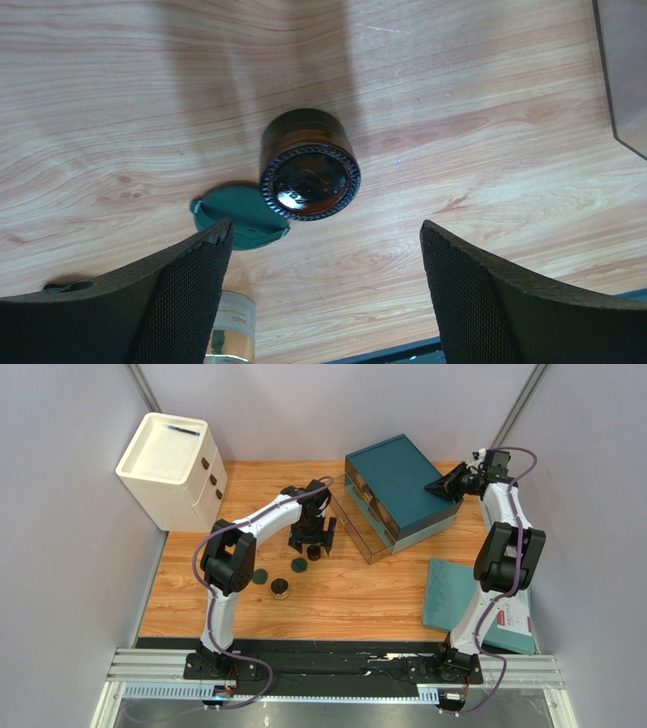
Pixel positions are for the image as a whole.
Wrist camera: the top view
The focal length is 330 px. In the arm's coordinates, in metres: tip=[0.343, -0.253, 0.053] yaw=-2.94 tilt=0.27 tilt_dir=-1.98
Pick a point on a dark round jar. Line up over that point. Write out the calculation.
Dark round jar: at (309, 175)
Spot straight below the gripper: (323, 210)
Error right in the picture: about -0.005 m
Error up in the picture: about 0.020 m
Picture right, in the arm's axes = (cos(yaw), sin(yaw)) = (cos(-2.94), sin(-2.94)) = (-0.980, -0.200)
Picture up, in the arm's axes = (-sin(yaw), cos(yaw)) = (0.200, -0.980)
Move = error right * picture right + error up * picture up = -0.005 * (-0.980, -0.200) + 0.020 * (0.200, -0.980) = (0.009, -0.019) m
New position = tip + move = (0.343, -0.253) + (0.009, -0.019) = (0.352, -0.272) m
Distance to move = sqrt(0.009^2 + (-0.019)^2) = 0.021 m
Lined up to begin with (within 0.02 m)? 0.021 >= 0.02, so no
